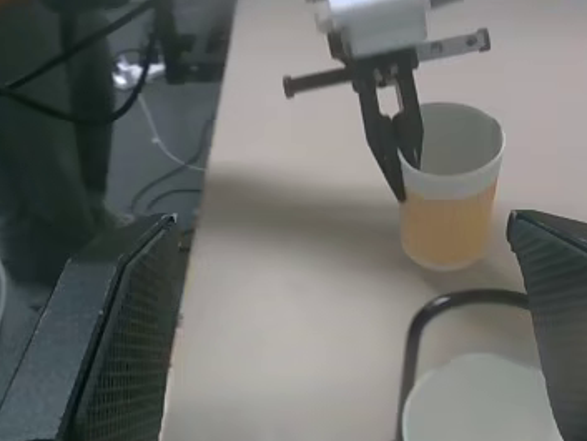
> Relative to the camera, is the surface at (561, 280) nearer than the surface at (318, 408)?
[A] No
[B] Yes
B
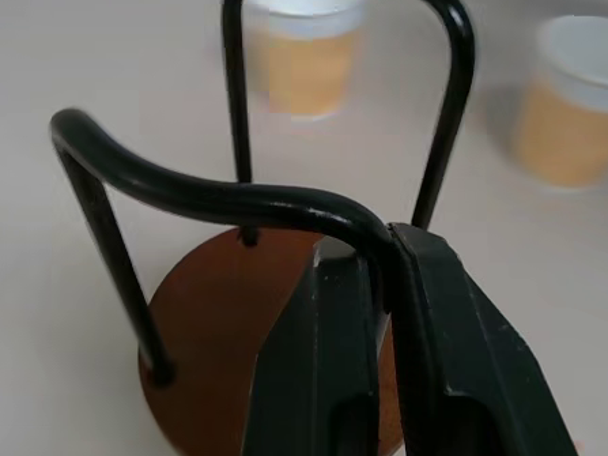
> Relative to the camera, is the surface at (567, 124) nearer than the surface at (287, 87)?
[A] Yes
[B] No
A
